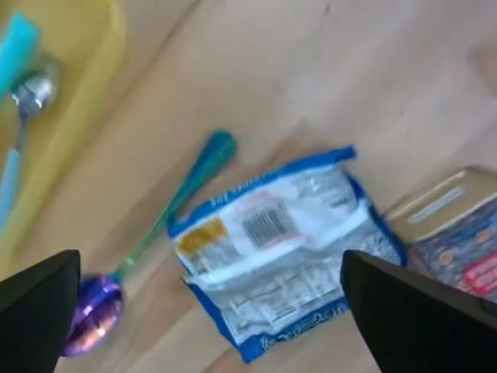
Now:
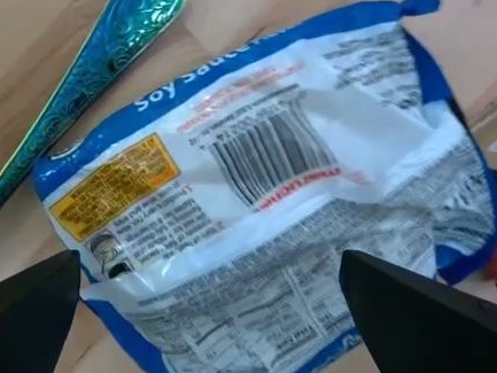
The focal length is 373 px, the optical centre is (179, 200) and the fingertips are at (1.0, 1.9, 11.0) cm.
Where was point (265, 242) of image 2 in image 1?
[265, 264]
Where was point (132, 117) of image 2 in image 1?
[208, 208]
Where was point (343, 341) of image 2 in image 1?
[313, 316]
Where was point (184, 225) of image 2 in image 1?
[230, 254]
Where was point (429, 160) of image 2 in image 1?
[346, 231]
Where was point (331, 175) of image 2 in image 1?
[297, 236]
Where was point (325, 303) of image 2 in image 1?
[301, 294]
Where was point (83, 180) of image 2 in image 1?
[188, 233]
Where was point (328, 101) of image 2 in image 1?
[295, 203]
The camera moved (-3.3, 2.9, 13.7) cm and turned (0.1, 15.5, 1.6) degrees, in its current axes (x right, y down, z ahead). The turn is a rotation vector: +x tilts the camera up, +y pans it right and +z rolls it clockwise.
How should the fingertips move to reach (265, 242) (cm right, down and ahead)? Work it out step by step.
Same point in image 1: (265, 264)
Lens distortion: small
With the camera's turn undone = (265, 264) rotated by (-0.1, -15.5, -1.6) degrees = (164, 262)
Shift in x = 164 − 265 = -101 px
Pixels from centre = 164 − 179 = -15 px
Depth = (focal length × move right − pixels from centre × move ahead) ÷ shift = (373 × (-3.3) − (-15) × 13.7) ÷ (-101) = (-1230.9 − (-205.5)) ÷ (-101) = -1025.4 ÷ (-101) = 10.2 cm
Right of the camera = (x − centre x) × depth ÷ focal length = (265 − 179) × 10.2 ÷ 373 = 2.4 cm
Down from the camera = (y − centre y) × depth ÷ focal length = (242 − 200) × 10.2 ÷ 373 = 1.1 cm
Offset = (right, down, depth) − fingertips = (2.4, 1.1, 10.2) − (1.0, 1.9, 11.0) = (1.4, -0.8, -0.8) cm
Between the fingers? yes
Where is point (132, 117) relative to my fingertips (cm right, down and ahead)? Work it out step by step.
Same point in image 1: (208, 208)
Lens distortion: small
With the camera's turn undone = (208, 208) rotated by (-0.1, -15.5, -1.6) degrees = (106, 209)
Shift in y = 209 − 117 = 92 px
Pixels from centre = 209 − 200 = 9 px
Depth = (focal length × move down − pixels from centre × move ahead) ÷ shift = (373 × 2.9 − 9 × 13.7) ÷ 92 = (1081.7 − 123.3) ÷ 92 = 958.4 ÷ 92 = 10.4 cm
Right of the camera = (x − centre x) × depth ÷ focal length = (132 − 179) × 10.4 ÷ 373 = -1.3 cm
Down from the camera = (y − centre y) × depth ÷ focal length = (117 − 200) × 10.4 ÷ 373 = -2.3 cm
Offset = (right, down, depth) − fingertips = (-1.3, -2.3, 10.4) − (1.0, 1.9, 11.0) = (-2.3, -4.2, -0.6) cm
Between the fingers? no
